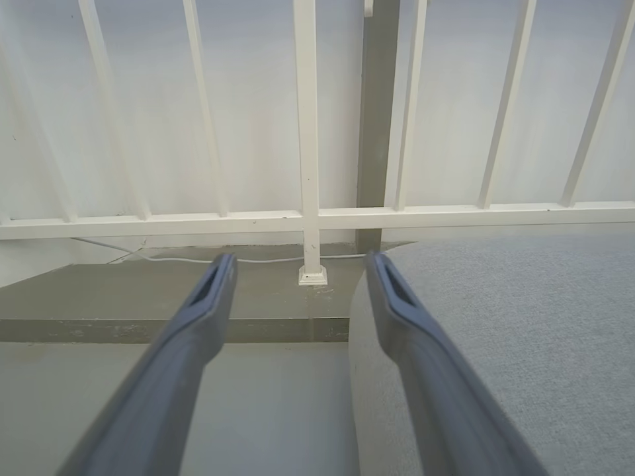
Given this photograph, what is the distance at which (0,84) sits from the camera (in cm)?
65.6

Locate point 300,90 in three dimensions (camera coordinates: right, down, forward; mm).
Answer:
(-32, -280, 609)

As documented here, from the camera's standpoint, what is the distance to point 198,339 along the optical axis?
0.255 feet

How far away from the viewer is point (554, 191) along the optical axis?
963 millimetres

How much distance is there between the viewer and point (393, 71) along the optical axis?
0.767m

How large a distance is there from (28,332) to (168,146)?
0.590 m

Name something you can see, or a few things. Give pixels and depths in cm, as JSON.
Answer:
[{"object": "seat", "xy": [559, 343], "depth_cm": 28.1}, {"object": "white railing", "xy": [305, 217], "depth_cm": 73.0}]

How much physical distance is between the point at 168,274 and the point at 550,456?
0.848 m

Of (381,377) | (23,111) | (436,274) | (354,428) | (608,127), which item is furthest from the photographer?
(608,127)

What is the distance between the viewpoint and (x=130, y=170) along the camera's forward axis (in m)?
0.669

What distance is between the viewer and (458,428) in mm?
59

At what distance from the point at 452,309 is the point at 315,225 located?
43.9 cm

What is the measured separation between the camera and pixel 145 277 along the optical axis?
834 mm

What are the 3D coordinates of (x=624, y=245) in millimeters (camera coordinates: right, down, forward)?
(367, 9, 404)

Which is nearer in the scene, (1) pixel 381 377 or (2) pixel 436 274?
(1) pixel 381 377

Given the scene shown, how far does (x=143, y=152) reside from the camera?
2.927 feet

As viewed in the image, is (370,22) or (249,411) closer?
(249,411)

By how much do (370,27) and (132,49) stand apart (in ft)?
1.931
